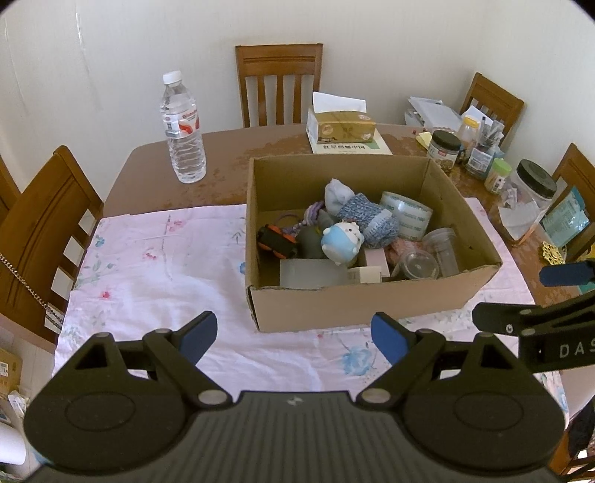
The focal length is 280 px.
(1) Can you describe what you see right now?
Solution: I see an open cardboard box full of small toys, containers and other items on a table with a floral cloth, with chairs around it, a water bottle, a tissue box and jars nearby, and my black gripper in front.
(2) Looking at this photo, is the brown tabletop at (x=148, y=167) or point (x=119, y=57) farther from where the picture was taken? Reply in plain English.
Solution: Point (x=119, y=57) lies farther out.
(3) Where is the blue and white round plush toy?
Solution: It is inside the open cardboard box, among other small items.
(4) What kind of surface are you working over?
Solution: A brown table partly covered by a floral cloth.
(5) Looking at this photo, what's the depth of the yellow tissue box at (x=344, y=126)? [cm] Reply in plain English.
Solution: 53.8 cm.
